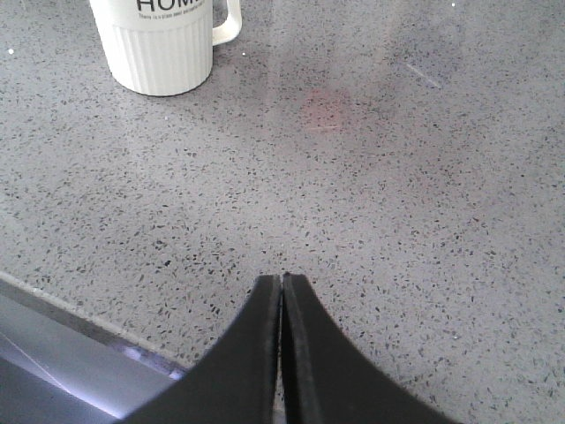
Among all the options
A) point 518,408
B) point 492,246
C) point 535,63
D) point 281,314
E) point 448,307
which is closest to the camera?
point 281,314

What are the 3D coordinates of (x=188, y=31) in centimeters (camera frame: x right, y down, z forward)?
(-5.8, -10.9, 27.9)

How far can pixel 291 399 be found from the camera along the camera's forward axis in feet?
0.266

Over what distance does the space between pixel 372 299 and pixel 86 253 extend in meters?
0.153

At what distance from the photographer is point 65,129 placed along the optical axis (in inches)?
11.09

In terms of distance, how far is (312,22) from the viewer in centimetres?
38.6

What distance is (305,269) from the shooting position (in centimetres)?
23.6

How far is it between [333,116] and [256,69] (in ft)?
0.239

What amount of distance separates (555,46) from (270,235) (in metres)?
0.348

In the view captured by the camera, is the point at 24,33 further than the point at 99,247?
Yes

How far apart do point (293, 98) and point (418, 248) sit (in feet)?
0.476

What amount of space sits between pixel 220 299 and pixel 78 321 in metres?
0.068

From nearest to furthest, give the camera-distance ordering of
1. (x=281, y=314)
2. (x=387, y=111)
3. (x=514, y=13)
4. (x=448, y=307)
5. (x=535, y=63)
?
(x=281, y=314) < (x=448, y=307) < (x=387, y=111) < (x=535, y=63) < (x=514, y=13)

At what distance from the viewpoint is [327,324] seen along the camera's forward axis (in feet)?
0.286

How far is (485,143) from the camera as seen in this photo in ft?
1.045

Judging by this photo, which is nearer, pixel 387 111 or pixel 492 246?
pixel 492 246

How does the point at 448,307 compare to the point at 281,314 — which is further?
the point at 448,307

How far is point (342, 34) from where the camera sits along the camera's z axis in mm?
380

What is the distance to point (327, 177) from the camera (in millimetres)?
281

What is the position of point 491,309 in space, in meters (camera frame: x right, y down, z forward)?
(0.113, 0.058, 0.235)

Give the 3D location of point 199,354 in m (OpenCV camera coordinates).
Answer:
(-0.038, 0.071, 0.204)

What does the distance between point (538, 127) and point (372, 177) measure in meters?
0.152

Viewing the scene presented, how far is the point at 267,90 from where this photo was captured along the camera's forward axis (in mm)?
326
